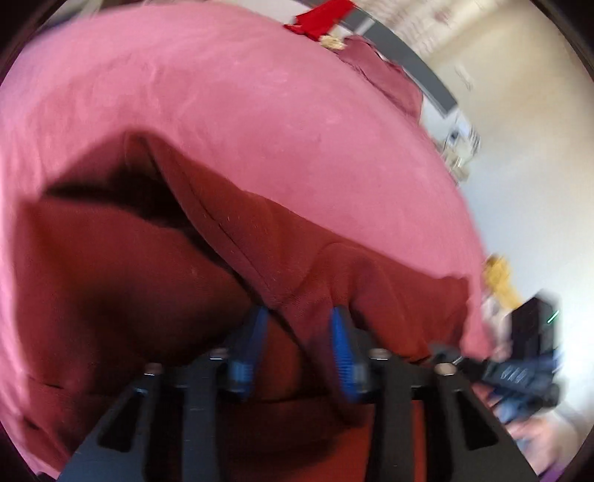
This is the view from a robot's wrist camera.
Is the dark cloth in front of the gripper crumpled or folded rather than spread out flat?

Yes, it is bunched up with visible folds.

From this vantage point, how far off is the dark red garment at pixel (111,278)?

~83 mm

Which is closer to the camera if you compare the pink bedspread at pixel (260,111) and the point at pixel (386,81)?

the pink bedspread

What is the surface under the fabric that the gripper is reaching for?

A pink, cloth-covered surface, likely a bed

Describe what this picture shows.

A wide-angle view shows a two-fingered gripper with black and blue parts reaching toward a crumpled dark red piece of clothing on a pink cloth surface, with a few blurry items in the background.

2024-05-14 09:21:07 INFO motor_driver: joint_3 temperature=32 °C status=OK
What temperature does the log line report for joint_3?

32 °C

